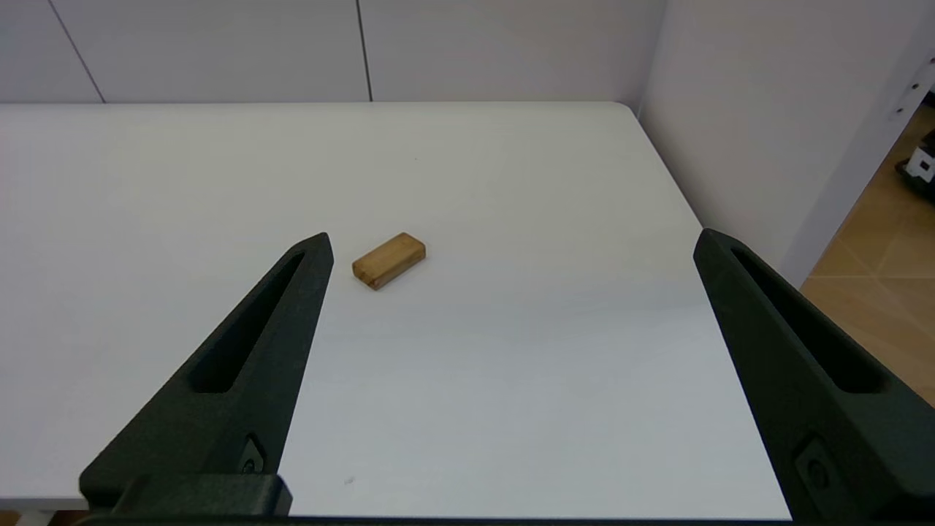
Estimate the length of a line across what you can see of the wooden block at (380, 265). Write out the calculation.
Actual size ≈ 6.1 cm
Opposite edges: (360, 279), (417, 240)
Size in the image = √((417 − 360)² + (279 − 240)²) = 69 px
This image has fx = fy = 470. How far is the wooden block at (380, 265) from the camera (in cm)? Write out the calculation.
Depth = focal length × actual size ÷ size in the image = 470 × 6.1 ÷ 69 = 41.6 cm
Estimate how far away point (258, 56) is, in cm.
63.6
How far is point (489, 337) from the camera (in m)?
0.35
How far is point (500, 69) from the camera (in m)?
0.65
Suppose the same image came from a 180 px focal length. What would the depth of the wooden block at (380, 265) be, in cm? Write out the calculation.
Depth = focal length × actual size ÷ size in the image = 180 × 6.1 ÷ 69 = 15.9 cm
